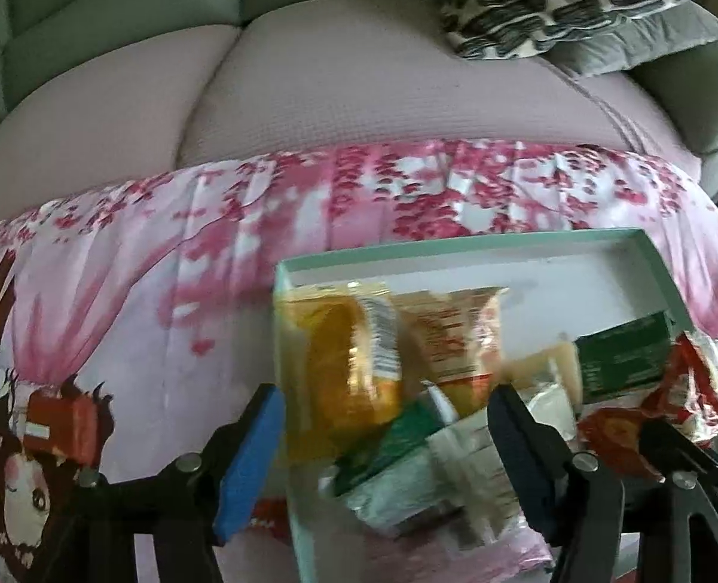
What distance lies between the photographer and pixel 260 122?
14.36 inches

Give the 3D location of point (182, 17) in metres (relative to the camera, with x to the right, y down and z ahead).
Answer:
(-0.418, -0.626, 0.597)

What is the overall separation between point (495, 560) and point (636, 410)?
0.101m

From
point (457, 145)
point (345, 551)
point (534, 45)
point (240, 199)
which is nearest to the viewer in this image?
point (345, 551)

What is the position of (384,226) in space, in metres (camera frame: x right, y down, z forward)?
(0.019, -0.049, 0.275)

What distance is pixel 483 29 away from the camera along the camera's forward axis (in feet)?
1.233

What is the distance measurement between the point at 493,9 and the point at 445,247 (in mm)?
379

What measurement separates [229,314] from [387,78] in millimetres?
326

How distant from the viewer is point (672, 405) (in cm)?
12.2

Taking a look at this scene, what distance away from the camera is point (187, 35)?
58.1 centimetres

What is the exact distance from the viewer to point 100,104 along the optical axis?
17.47 inches

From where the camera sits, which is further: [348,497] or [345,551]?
[345,551]

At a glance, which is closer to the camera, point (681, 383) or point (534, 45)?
point (681, 383)

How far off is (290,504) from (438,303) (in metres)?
0.136

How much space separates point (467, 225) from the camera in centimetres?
27.7

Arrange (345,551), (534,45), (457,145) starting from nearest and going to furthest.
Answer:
(345,551) → (457,145) → (534,45)

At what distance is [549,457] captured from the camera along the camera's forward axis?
0.074 m

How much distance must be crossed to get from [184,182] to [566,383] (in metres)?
0.350

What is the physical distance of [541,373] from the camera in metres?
0.176

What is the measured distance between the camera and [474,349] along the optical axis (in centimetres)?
18.0

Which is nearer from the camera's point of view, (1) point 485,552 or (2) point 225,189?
(1) point 485,552

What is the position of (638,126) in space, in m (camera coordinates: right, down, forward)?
(0.400, -0.244, 0.378)

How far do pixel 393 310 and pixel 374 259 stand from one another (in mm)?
48
